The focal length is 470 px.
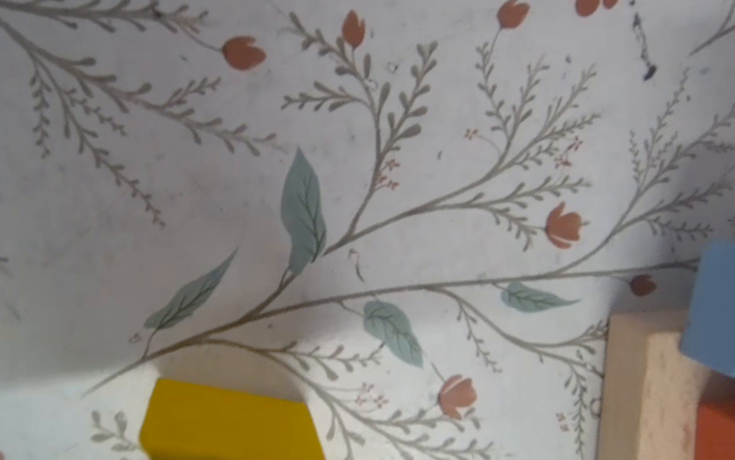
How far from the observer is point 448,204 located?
13.1 cm

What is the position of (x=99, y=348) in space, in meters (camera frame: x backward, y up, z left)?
(-0.111, -0.028, 0.068)

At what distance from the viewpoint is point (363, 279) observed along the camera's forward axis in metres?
0.128

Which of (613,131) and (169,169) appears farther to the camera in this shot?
(613,131)

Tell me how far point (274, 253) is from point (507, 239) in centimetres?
6.5

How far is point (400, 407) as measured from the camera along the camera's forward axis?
13.6 cm

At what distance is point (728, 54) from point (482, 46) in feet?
0.238

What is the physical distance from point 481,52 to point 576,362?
0.088m

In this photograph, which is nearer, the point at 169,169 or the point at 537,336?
the point at 169,169

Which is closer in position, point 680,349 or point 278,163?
point 278,163

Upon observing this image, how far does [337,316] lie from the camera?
0.417 feet

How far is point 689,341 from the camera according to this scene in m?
0.137

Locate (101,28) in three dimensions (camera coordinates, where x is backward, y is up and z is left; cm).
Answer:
(-10.1, 4.4, 6.2)

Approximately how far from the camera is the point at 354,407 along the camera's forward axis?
132 mm

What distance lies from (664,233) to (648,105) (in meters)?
0.035

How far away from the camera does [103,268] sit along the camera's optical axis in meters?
0.108

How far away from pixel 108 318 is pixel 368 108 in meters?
0.083

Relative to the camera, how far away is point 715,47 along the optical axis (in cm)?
14.7

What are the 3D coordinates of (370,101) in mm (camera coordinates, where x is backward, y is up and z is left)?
(-121, 31, 0)

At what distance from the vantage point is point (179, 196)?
11.1cm

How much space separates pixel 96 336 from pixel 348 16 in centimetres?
9.8
